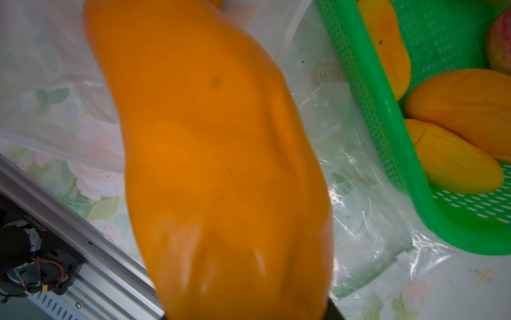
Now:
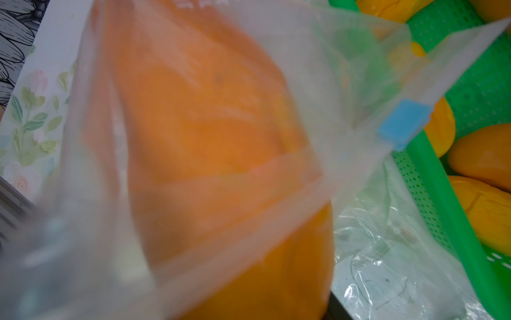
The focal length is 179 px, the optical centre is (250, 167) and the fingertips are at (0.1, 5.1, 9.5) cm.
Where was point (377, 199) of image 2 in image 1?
[345, 145]
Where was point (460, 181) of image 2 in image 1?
[412, 121]
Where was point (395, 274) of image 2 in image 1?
[355, 209]
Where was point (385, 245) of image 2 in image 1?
[349, 184]
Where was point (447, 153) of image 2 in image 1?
[404, 99]
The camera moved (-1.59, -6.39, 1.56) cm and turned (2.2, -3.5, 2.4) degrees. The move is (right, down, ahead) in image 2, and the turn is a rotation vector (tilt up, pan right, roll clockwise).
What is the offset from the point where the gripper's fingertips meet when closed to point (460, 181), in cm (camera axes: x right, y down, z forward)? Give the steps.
Match in image 1: (412, 121)
Lens distortion: small, but non-square pixels can throw off triangulation
Depth by eye: about 18.1 cm
Right of the camera = (x - centre x) * depth / focal length = (460 - 250) * 18.1 / 179 = 21.2 cm
Down from the camera = (y - centre y) * depth / focal length = (181 - 167) * 18.1 / 179 = 1.4 cm
Offset = (right, down, depth) - fingertips = (21.2, 1.4, 18.1) - (0.1, 5.1, 9.5) = (21.1, -3.7, 8.6) cm
Between the fingers? no
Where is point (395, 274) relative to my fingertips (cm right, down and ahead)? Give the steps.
Match in image 1: (355, 209)
Lens distortion: small, but non-square pixels can throw off triangulation
Depth by eye: about 22.5 cm
Right of the camera: about 18.2 cm
Down from the camera: about 12.5 cm
Offset = (right, down, depth) - fingertips = (18.2, 12.5, 22.5) - (0.1, 5.1, 9.5) = (18.1, 7.4, 13.0) cm
Between the fingers? no
